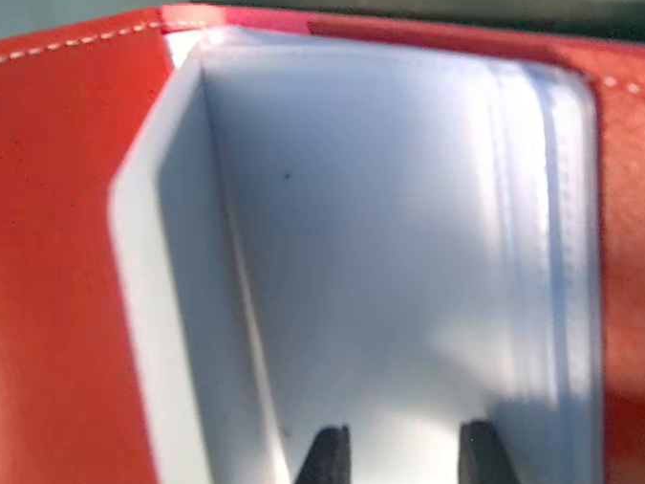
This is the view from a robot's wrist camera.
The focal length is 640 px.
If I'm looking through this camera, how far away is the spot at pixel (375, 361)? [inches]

Approximately 4 in

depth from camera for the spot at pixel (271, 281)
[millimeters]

Approximately 109 mm

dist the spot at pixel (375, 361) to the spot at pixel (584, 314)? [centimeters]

Approximately 4 cm

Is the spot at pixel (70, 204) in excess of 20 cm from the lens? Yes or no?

No

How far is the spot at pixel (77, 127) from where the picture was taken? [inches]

Approximately 5 in

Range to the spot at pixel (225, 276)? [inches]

Approximately 4 in

